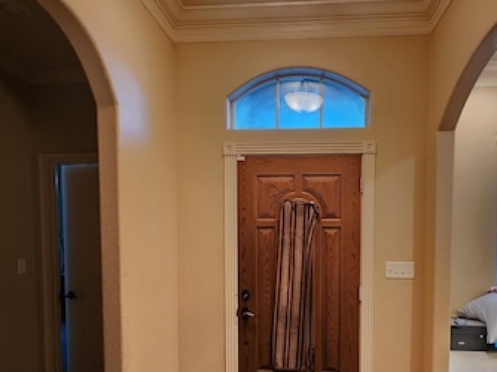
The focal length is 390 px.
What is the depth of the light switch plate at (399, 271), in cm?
276.4
